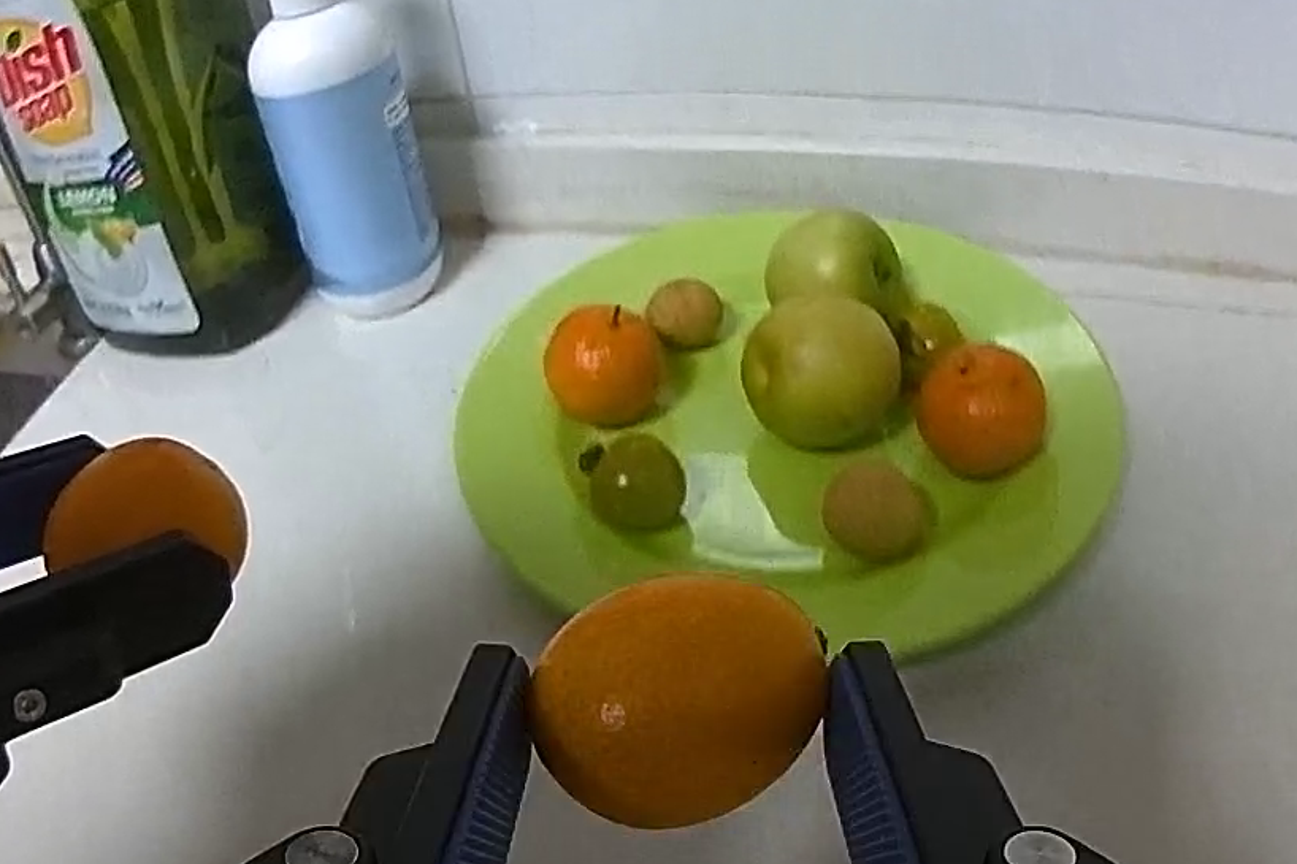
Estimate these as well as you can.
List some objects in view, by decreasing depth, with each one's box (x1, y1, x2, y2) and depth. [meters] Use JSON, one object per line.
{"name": "brown round fruit", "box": [644, 277, 725, 352], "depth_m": 0.350}
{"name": "green apple", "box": [764, 209, 907, 317], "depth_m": 0.327}
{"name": "green apple", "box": [740, 292, 901, 450], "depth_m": 0.293}
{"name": "small green fruit", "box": [577, 433, 687, 533], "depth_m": 0.285}
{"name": "brown round fruit", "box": [821, 458, 935, 564], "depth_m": 0.270}
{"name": "green plate", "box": [455, 212, 1124, 658], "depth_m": 0.266}

